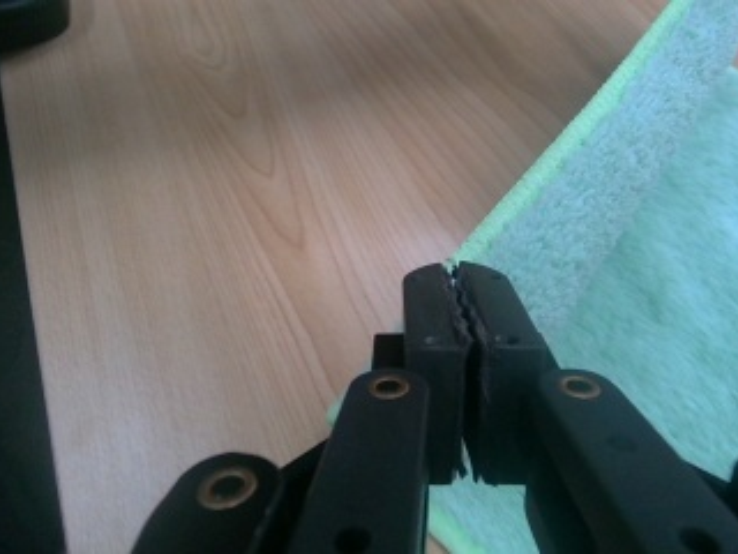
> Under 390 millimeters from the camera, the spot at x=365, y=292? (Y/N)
Y.
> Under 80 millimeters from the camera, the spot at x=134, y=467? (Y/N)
N.
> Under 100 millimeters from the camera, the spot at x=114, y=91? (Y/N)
N.
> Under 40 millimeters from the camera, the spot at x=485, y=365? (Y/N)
N.
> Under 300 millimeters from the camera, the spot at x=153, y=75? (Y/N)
Y.
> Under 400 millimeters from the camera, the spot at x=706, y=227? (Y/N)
Y.
